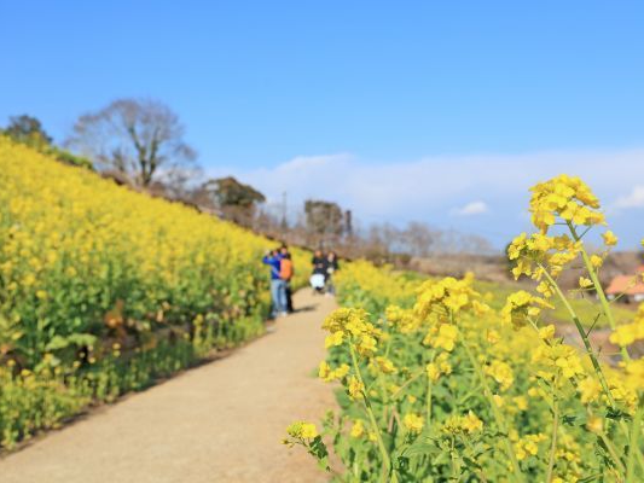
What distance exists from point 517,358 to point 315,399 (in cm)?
276

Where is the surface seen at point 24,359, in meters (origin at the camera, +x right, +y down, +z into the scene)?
(-2.94, 1.16, 6.26)

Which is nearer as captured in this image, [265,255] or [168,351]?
[168,351]

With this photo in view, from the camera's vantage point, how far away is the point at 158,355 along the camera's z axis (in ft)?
27.8

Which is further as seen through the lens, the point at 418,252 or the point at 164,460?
the point at 418,252

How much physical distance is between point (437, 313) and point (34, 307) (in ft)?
18.6

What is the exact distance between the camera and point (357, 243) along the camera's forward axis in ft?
123

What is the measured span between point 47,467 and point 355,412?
89.9 inches

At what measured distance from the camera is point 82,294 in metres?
6.69

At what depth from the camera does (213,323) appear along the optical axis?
11.0m

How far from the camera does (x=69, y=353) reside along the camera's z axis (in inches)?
259

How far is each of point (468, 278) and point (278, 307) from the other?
41.0ft

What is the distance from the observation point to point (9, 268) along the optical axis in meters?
6.46

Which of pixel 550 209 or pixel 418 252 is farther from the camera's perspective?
pixel 418 252

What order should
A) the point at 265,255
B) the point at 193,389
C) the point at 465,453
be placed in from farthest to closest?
the point at 265,255, the point at 193,389, the point at 465,453

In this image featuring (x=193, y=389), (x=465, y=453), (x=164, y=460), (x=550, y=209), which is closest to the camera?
(x=550, y=209)

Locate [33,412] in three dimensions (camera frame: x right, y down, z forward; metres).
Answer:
(-2.59, 1.53, 5.69)

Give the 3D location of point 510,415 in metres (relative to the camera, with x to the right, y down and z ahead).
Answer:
(1.38, 1.28, 4.66)

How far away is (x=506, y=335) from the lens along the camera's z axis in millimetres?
10516

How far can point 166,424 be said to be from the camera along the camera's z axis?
5566mm

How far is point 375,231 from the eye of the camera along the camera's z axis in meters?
39.0

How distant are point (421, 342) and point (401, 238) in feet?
106

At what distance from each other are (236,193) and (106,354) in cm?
4236
